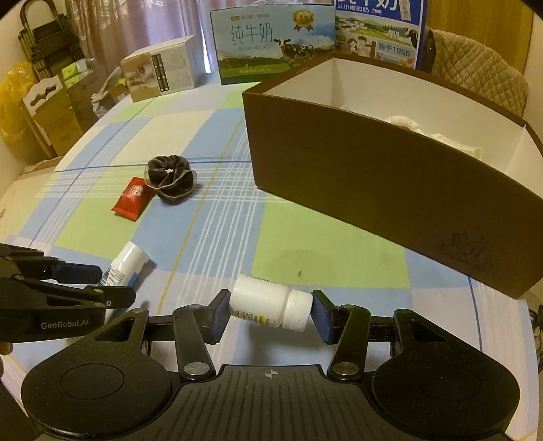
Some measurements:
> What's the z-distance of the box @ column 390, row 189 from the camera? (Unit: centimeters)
It's about 19.6 cm away.
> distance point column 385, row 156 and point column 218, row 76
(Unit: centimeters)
About 61.2 cm apart.
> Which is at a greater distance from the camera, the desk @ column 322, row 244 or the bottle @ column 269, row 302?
The farther one is the desk.
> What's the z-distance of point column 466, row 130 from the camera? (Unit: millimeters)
Somewhere near 287 mm.
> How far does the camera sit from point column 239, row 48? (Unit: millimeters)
It's roughly 461 mm from the lens.
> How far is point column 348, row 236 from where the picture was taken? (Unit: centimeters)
Somewhere near 24.5 cm.
